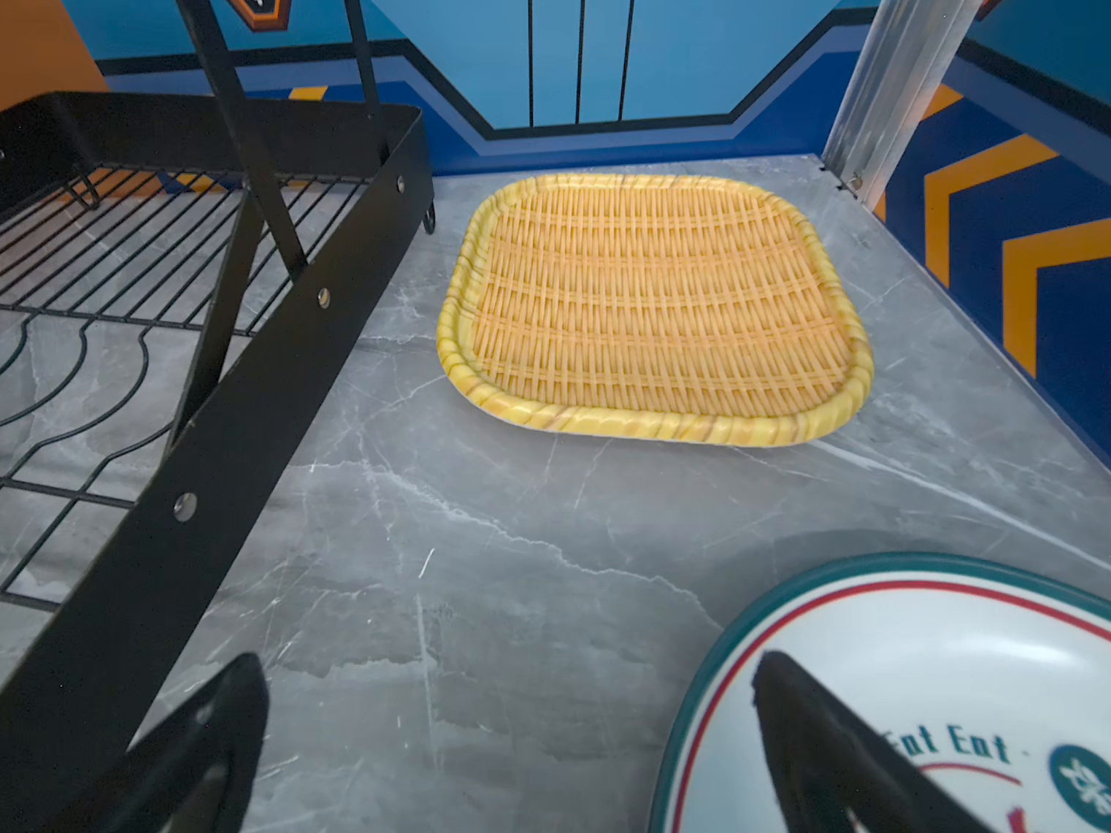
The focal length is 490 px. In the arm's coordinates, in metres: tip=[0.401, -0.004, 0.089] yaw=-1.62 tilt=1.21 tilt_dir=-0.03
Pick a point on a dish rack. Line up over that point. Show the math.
Dish rack: at (163, 232)
Spot straight below the gripper: (525, 759)
Gap right in the image ~ -0.251 m
Gap up in the image ~ 0.284 m
Image right, in the arm's axes = (cos(yaw), sin(yaw)) = (cos(-1.62), sin(-1.62)) = (-0.049, -0.999)
Image up, in the arm's axes = (-sin(yaw), cos(yaw)) = (0.999, -0.049)
Move = gap right * image right + gap up * image up = -0.251 * (-0.049, -0.999) + 0.284 * (0.999, -0.049) = (0.296, 0.237) m
New position = tip + move = (0.401, -0.004) + (0.296, 0.237) = (0.697, 0.233) m
Length of the move = sqrt(0.296**2 + 0.237**2) = 0.379 m
Already lined up (within 0.02 m)? 0.379 >= 0.02, so no
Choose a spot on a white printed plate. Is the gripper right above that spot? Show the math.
White printed plate: at (1049, 704)
Spot straight below the gripper: (525, 759)
Gap right in the image ~ 0.159 m
Gap up in the image ~ 0.012 m
Image right, in the arm's axes = (cos(yaw), sin(yaw)) = (cos(-1.62), sin(-1.62)) = (-0.049, -0.999)
Image up, in the arm's axes = (-sin(yaw), cos(yaw)) = (0.999, -0.049)
Move = gap right * image right + gap up * image up = 0.159 * (-0.049, -0.999) + 0.012 * (0.999, -0.049) = (0.004, -0.159) m
New position = tip + move = (0.401, -0.004) + (0.004, -0.159) = (0.405, -0.163) m
Length of the move = sqrt(0.004**2 + (-0.159)**2) = 0.159 m
Lined up (within 0.02 m)? 0.159 >= 0.02, so no
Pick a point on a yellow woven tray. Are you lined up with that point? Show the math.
Yellow woven tray: at (650, 308)
Spot straight below the gripper: (525, 759)
Gap right in the image ~ 0.072 m
Gap up in the image ~ 0.194 m
Image right, in the arm's axes = (cos(yaw), sin(yaw)) = (cos(-1.62), sin(-1.62)) = (-0.049, -0.999)
Image up, in the arm's axes = (-sin(yaw), cos(yaw)) = (0.999, -0.049)
Move = gap right * image right + gap up * image up = 0.072 * (-0.049, -0.999) + 0.194 * (0.999, -0.049) = (0.190, -0.081) m
New position = tip + move = (0.401, -0.004) + (0.190, -0.081) = (0.591, -0.085) m
Length of the move = sqrt(0.190**2 + (-0.081)**2) = 0.207 m
Lined up (within 0.02 m)? 0.207 >= 0.02, so no
